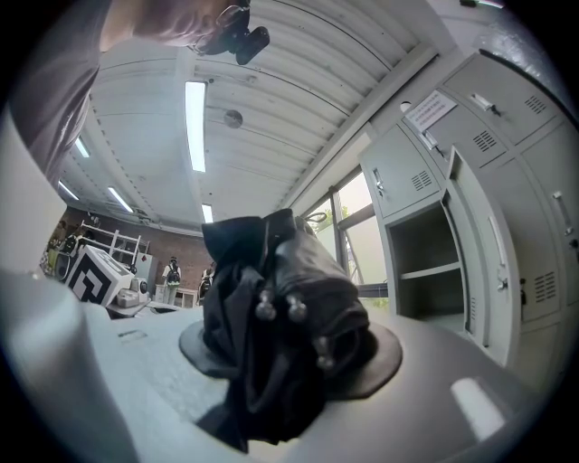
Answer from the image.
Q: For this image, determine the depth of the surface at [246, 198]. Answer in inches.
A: 115.3 in
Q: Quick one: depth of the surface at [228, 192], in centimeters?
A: 271.1 cm
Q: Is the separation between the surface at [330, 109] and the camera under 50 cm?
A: No
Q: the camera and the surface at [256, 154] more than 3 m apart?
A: No
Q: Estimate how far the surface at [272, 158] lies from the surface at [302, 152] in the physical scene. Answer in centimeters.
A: 47.6 cm
